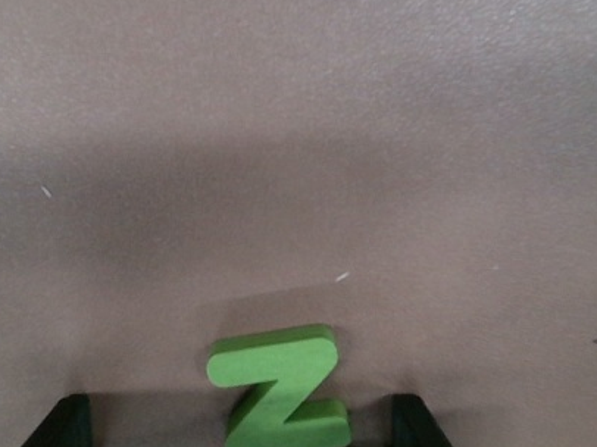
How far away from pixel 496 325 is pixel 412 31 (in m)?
0.07

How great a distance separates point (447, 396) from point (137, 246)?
0.09 metres

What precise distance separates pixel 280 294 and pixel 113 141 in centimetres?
5.4

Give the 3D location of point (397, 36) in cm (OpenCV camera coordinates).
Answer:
(2.2, -4.3, 12.9)

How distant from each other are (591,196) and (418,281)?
4.5 centimetres

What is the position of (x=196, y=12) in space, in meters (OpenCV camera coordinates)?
(-0.023, -0.048, 0.127)

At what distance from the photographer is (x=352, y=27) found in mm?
128

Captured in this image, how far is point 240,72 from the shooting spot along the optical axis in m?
0.13

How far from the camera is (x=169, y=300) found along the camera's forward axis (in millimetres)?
141

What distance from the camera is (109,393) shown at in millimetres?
146

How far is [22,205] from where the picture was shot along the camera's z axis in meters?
0.14

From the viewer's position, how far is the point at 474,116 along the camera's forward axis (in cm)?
13.2

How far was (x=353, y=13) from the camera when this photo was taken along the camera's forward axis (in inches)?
5.02

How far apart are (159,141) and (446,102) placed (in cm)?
6.8

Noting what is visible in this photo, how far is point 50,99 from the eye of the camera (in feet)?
0.43

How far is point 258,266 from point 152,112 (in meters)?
0.04

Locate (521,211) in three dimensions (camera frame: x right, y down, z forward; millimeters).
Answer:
(53, -3, 137)

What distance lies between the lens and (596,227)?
0.14 meters
